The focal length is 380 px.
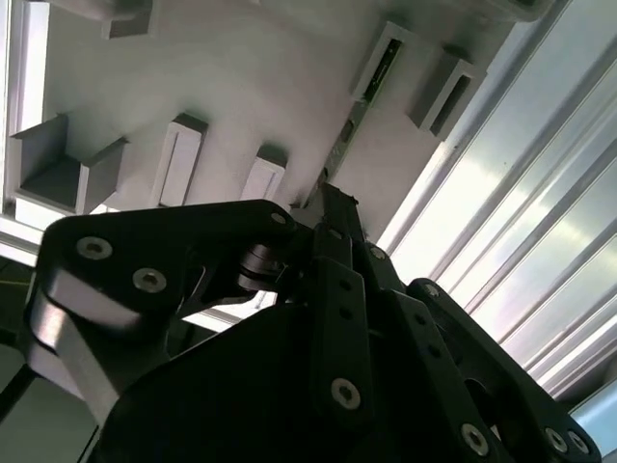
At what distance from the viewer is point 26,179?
0.636ft

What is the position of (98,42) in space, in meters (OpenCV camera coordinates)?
(-0.104, -0.093, 0.189)

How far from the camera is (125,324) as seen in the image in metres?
0.069

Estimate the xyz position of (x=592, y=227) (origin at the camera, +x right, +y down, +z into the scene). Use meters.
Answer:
(0.181, -0.001, 0.240)

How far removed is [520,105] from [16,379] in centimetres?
137.0

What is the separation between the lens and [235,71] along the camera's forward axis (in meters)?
0.194

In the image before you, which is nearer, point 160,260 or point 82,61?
point 160,260

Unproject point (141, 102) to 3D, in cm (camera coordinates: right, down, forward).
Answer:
(-8.9, -6.7, 20.3)

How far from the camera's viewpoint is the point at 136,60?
19.3cm

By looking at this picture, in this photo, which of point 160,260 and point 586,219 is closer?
point 160,260

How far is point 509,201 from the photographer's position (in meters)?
0.233

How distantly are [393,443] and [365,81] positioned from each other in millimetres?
149

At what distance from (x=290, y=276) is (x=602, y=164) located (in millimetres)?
211

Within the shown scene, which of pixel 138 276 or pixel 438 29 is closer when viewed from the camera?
pixel 138 276

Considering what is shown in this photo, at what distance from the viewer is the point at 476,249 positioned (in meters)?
0.252

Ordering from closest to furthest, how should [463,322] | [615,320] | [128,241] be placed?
[128,241] → [463,322] → [615,320]

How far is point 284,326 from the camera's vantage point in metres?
0.084

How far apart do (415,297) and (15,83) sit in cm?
23.8

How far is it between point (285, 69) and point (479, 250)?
0.168 meters

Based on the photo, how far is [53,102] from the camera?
0.676ft

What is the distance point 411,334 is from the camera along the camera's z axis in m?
0.088

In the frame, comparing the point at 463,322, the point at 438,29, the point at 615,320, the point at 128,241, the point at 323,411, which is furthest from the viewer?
the point at 615,320

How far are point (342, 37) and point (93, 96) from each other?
0.135m
